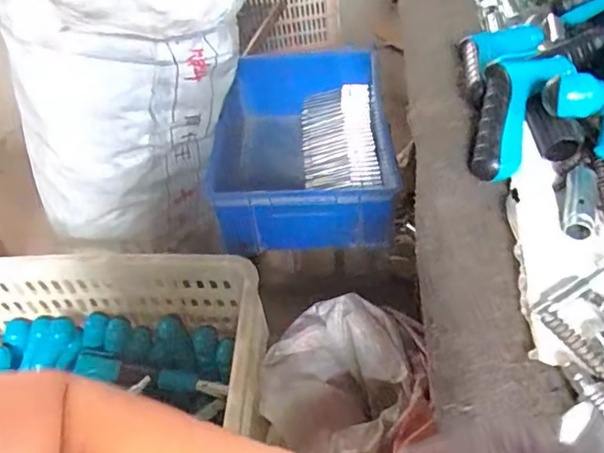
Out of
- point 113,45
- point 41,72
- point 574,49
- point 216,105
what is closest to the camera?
point 574,49

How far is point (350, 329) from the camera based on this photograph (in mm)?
739

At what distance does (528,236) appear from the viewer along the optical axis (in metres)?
0.44

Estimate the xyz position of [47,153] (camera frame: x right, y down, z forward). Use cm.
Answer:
(-43.9, -12.6, 94.9)

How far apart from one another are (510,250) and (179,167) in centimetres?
68.5

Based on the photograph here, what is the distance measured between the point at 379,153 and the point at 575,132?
0.50 meters

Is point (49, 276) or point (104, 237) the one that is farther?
point (104, 237)

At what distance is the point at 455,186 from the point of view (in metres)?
0.49

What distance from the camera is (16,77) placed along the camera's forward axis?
2.895 feet

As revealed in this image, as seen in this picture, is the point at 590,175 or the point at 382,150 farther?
the point at 382,150

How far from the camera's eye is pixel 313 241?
911 mm

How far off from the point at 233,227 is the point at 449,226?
460 mm

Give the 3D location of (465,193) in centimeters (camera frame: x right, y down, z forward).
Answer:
(15.0, -3.0, 49.0)

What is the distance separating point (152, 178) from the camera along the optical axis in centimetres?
93.7

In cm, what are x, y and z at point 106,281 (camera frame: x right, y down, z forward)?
(-29.9, 8.4, 84.5)

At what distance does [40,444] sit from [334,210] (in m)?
0.59

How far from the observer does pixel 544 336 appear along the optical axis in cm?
38.2

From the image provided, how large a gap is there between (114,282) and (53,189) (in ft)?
0.87

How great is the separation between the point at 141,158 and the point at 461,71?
56.4 centimetres

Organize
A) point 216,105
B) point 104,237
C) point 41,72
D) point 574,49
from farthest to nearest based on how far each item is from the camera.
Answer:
point 104,237 > point 216,105 > point 41,72 > point 574,49

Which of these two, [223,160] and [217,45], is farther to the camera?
[223,160]

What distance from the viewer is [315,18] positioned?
171.7 centimetres

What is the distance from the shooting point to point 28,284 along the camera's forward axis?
889mm
